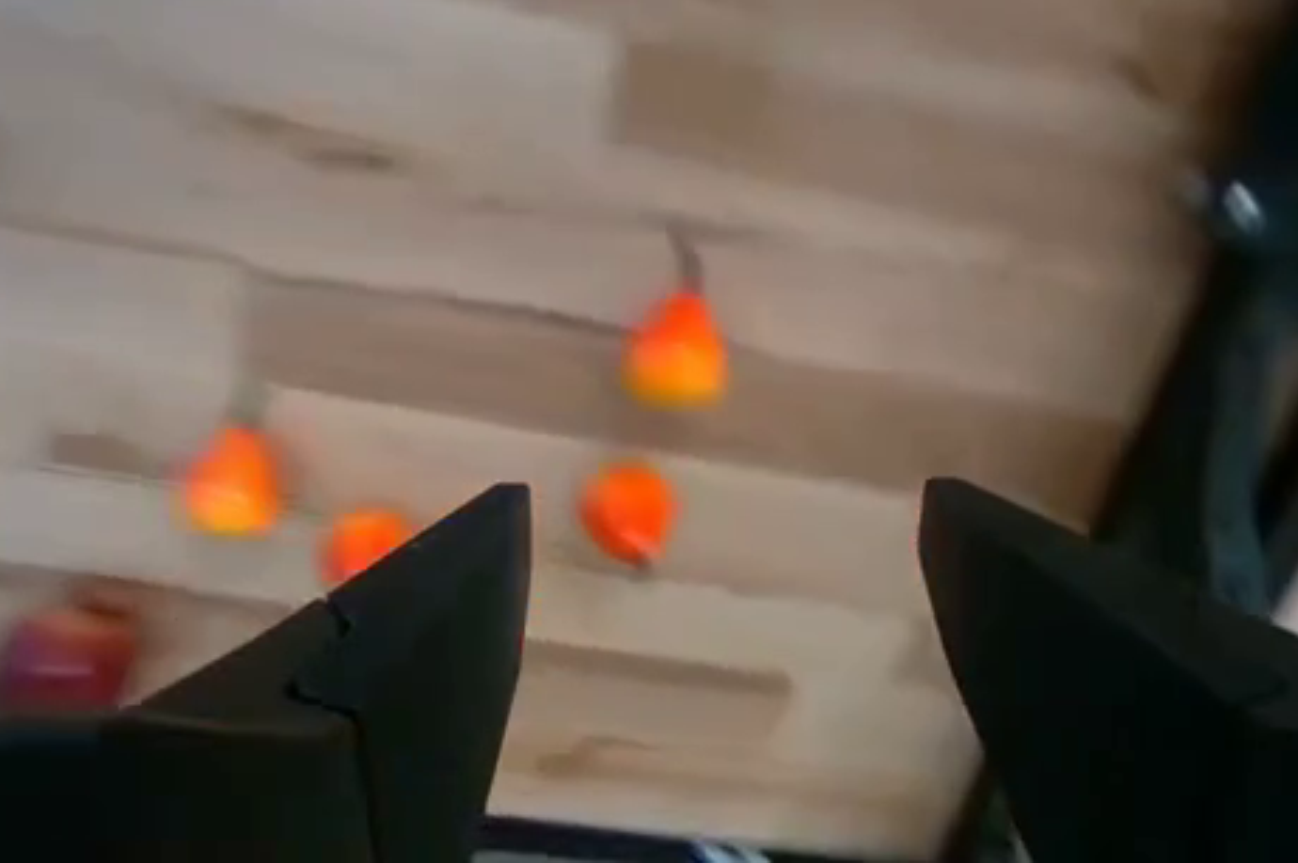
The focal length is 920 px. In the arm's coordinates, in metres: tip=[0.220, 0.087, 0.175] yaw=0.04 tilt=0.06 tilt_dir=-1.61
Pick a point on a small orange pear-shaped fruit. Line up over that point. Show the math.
Small orange pear-shaped fruit: at (232, 478)
Spot straight below the gripper: (694, 168)
Offset right in the picture ≈ -0.146 m
Offset up in the picture ≈ -0.091 m
Picture right, in the arm's axes = (cos(yaw), sin(yaw)) = (cos(0.04), sin(0.04)) = (0.999, 0.040)
Picture up, in the arm's axes = (-sin(yaw), cos(yaw)) = (-0.040, 0.999)
Move = offset right × picture right + offset up × picture up = -0.146 × (0.999, 0.040) + (-0.091) × (-0.040, 0.999) = (-0.142, -0.097) m
Target = tip + move = (0.220, 0.087) + (-0.142, -0.097) = (0.078, -0.010) m
Length of the move = √((-0.142)² + (-0.097)²) = 0.172 m
Lined up before moving (within 0.02 m)? 0.172 ≥ 0.02, so no
